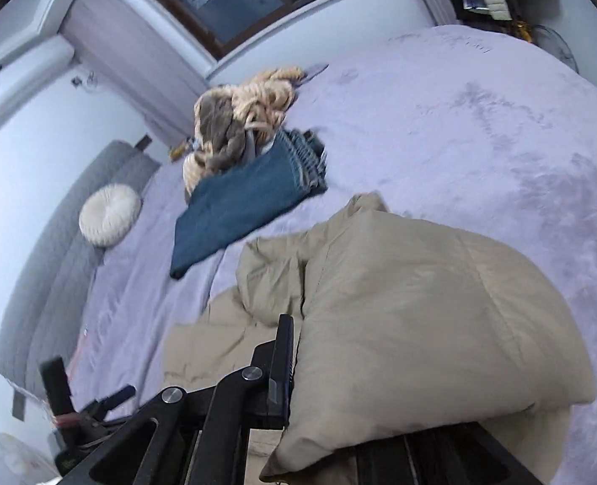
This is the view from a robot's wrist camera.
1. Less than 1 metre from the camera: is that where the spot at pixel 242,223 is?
Yes.
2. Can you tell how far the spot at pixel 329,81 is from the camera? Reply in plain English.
0.909 metres from the camera.
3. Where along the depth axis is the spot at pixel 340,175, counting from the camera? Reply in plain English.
Roughly 0.486 metres from the viewpoint.
